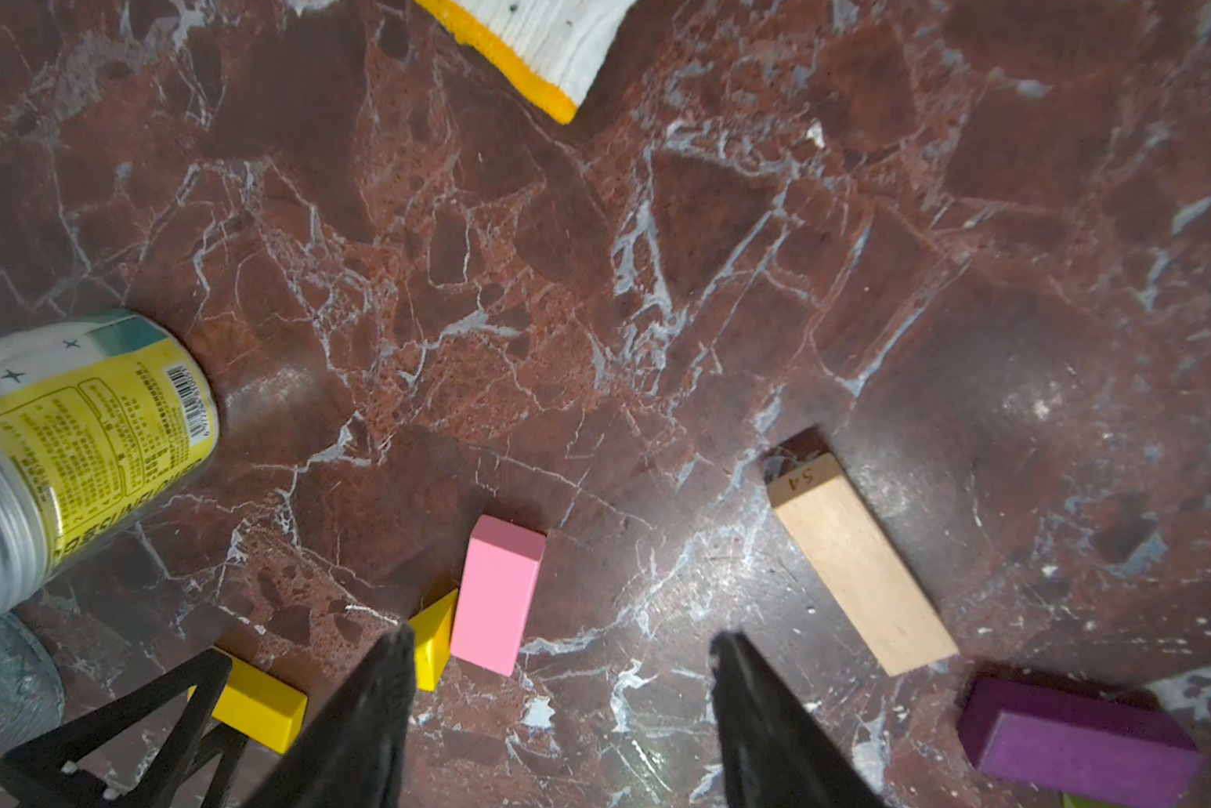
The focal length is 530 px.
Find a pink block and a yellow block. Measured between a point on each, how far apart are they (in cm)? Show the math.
Pink block: pixel (505, 552), depth ≈ 20.5 cm
Yellow block: pixel (431, 623), depth ≈ 22.2 cm
Difference in the image plane ≈ 4.7 cm
Depth difference = 22.2 - 20.5 = 1.7 cm
Straight-line distance = √(difference in the image plane² + depth difference²) = √(4.7² + 1.7²) = 5.0 cm
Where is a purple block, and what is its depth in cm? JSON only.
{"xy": [1074, 744], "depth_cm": 18.0}
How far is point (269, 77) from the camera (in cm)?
18.3
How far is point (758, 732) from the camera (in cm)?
7.4
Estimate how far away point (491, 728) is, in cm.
26.0
